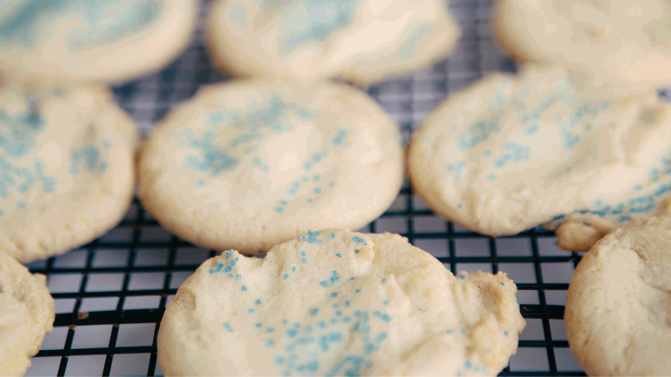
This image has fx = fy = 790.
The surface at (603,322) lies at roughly 0.169m from the camera.
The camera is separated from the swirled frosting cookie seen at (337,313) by 0.171m.
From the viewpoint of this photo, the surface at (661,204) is 0.190m away.
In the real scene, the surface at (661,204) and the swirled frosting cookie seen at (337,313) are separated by 0.084m, point to point.
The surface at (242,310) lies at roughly 0.174m from the camera.
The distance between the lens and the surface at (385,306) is 0.169m.
